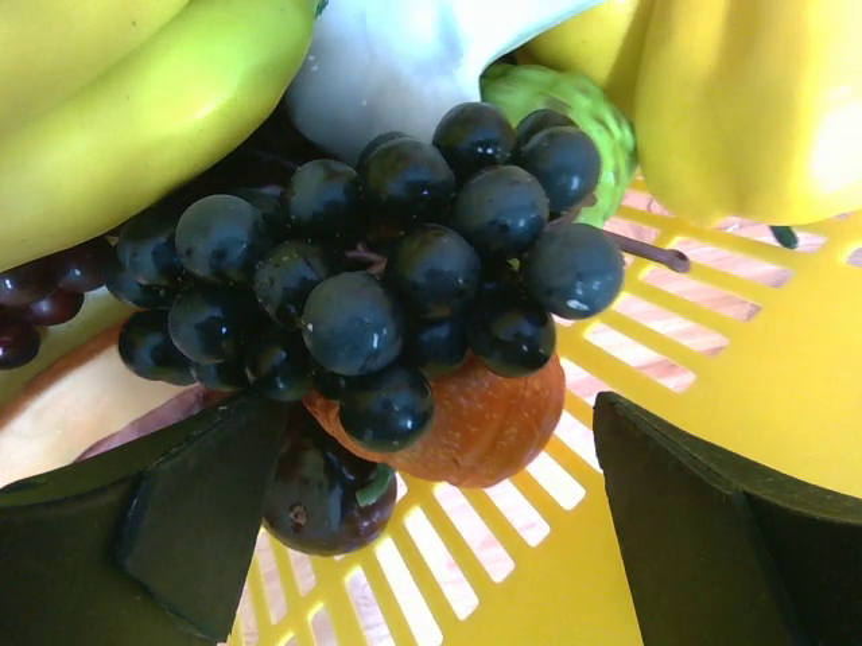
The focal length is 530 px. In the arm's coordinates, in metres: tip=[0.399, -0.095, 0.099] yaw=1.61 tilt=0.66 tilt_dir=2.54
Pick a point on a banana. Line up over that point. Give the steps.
Banana: at (150, 121)
Where the gripper would land: (436, 393)
Gap right in the image ≈ -0.061 m
Gap up in the image ≈ 0.070 m
Image right, in the arm's axes = (cos(yaw), sin(yaw)) = (cos(1.61), sin(1.61)) = (-0.039, 0.999)
Image up, in the arm's axes = (-sin(yaw), cos(yaw)) = (-0.999, -0.039)
Move = gap right × image right + gap up × image up = -0.061 × (-0.039, 0.999) + 0.070 × (-0.999, -0.039) = (-0.068, -0.064) m
Target = tip + move = (0.399, -0.095) + (-0.068, -0.064) = (0.331, -0.159) m
Distance to move = √((-0.068)² + (-0.064)²) = 0.093 m
Lined up before moving (within 0.02 m)? 0.093 ≥ 0.02, so no
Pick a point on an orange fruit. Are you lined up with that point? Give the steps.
Orange fruit: at (478, 424)
Where the gripper would land: (436, 393)
Gap right in the image ≈ -0.001 m
Gap up in the image ≈ 0.004 m
Image right, in the arm's axes = (cos(yaw), sin(yaw)) = (cos(1.61), sin(1.61)) = (-0.039, 0.999)
Image up, in the arm's axes = (-sin(yaw), cos(yaw)) = (-0.999, -0.039)
Move = gap right × image right + gap up × image up = -0.001 × (-0.039, 0.999) + 0.004 × (-0.999, -0.039) = (-0.004, -0.001) m
Target = tip + move = (0.399, -0.095) + (-0.004, -0.001) = (0.395, -0.096) m
Distance to move = √((-0.004)² + (-0.001)²) = 0.004 m
Lined up (within 0.02 m)? 0.004 < 0.02, so yes
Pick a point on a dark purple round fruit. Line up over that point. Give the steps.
Dark purple round fruit: at (325, 505)
Where the gripper would land: (436, 393)
Gap right in the image ≈ -0.031 m
Gap up in the image ≈ -0.041 m
Image right, in the arm's axes = (cos(yaw), sin(yaw)) = (cos(1.61), sin(1.61)) = (-0.039, 0.999)
Image up, in the arm's axes = (-sin(yaw), cos(yaw)) = (-0.999, -0.039)
Move = gap right × image right + gap up × image up = -0.031 × (-0.039, 0.999) + (-0.041) × (-0.999, -0.039) = (0.042, -0.029) m
Target = tip + move = (0.399, -0.095) + (0.042, -0.029) = (0.441, -0.124) m
Distance to move = √(0.042² + (-0.029)²) = 0.051 m
Lined up before moving (within 0.02 m)? 0.051 ≥ 0.02, so no
